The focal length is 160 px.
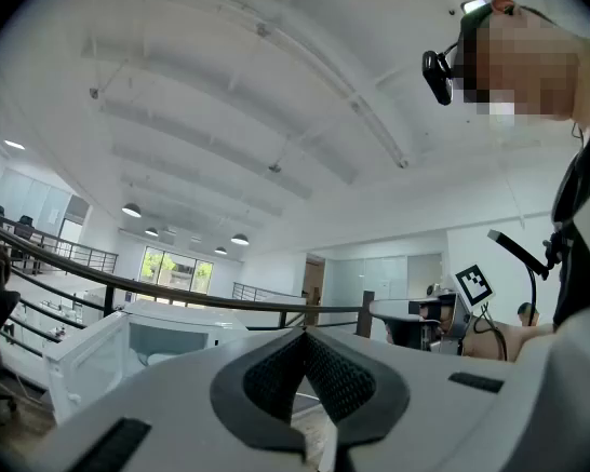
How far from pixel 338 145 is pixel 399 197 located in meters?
1.476

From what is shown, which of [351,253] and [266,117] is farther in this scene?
[351,253]

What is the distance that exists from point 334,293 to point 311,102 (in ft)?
17.446

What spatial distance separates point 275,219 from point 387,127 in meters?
4.524

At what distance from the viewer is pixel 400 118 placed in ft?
5.958

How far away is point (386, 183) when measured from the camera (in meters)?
2.862

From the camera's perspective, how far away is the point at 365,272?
4.727 metres

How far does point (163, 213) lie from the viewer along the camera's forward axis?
5875 mm

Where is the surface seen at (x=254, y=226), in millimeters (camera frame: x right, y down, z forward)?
(-1608, -392, 6418)

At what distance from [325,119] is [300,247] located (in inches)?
117.05

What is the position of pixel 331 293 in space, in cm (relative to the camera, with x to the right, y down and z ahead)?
(126.8, 202.6, 545.9)

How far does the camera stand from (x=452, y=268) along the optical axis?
5.686 ft

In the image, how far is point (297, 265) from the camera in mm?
4970

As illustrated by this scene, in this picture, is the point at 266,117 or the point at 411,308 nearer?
the point at 411,308

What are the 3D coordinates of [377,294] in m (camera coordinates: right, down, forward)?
(2.388, 1.687, 4.215)

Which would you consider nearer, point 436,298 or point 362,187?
point 436,298

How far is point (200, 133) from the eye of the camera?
2.983 m

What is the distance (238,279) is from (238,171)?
15.405 feet

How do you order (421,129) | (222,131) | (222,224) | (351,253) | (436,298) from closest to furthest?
(436,298) < (421,129) < (222,131) < (351,253) < (222,224)

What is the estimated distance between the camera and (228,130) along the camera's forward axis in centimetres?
289.8

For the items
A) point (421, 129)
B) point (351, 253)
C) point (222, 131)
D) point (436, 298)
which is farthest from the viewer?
point (351, 253)

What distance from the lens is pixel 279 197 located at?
16.445 feet

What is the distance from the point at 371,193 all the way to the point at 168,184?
5836mm
